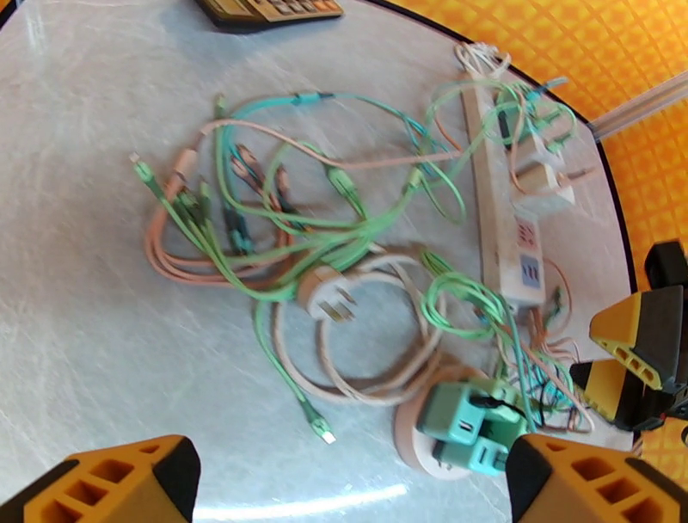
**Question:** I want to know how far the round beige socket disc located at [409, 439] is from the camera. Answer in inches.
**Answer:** The depth of the round beige socket disc located at [409, 439] is 10.0 inches.

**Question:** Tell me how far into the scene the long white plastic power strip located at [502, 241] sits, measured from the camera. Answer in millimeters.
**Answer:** The long white plastic power strip located at [502, 241] lies at roughly 340 millimeters from the camera.

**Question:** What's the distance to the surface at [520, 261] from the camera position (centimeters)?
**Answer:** The range from the camera to the surface at [520, 261] is 34.6 centimeters.

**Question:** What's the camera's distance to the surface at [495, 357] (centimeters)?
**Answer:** The surface at [495, 357] lies at roughly 34.5 centimeters from the camera.

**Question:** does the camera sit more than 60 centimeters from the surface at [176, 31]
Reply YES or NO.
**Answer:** NO

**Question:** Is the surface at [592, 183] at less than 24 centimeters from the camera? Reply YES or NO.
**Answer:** NO

